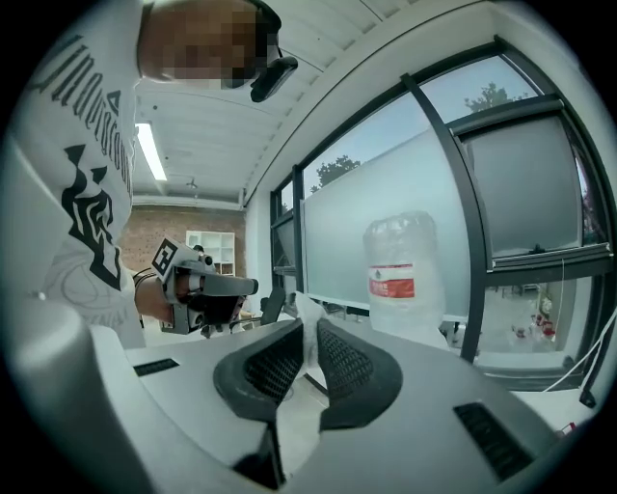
The z-distance from the camera to the white slip at (307, 324) is 0.1 meters.
Along the camera's viewing axis, the surface at (281, 175) is 2.3 meters out.
The estimated depth of the surface at (250, 226) from the camera is 3.0 meters.
Between the surface at (194, 160) and the surface at (398, 233), the one closer to the camera is the surface at (398, 233).
Of the two, the surface at (286, 173) and the surface at (306, 143), the one nearest the camera is the surface at (306, 143).
The distance of the white slip at (307, 324) from the surface at (250, 226) is about 3.2 meters.
The surface at (194, 209) sits 2.7 meters from the camera.
